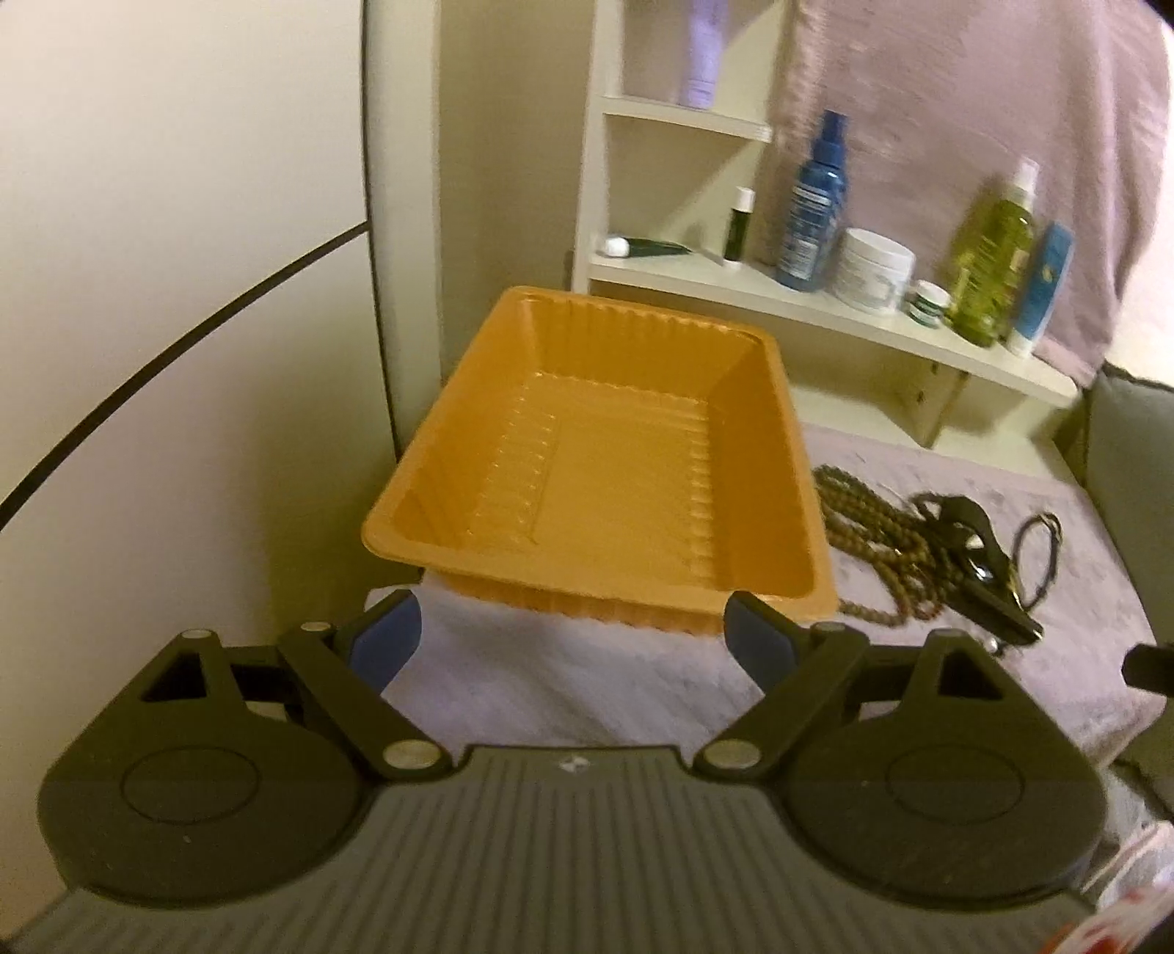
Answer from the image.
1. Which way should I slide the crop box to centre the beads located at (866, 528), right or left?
Right
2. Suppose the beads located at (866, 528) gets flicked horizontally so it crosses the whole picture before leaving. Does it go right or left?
Left
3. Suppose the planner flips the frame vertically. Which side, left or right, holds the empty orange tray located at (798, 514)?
Right
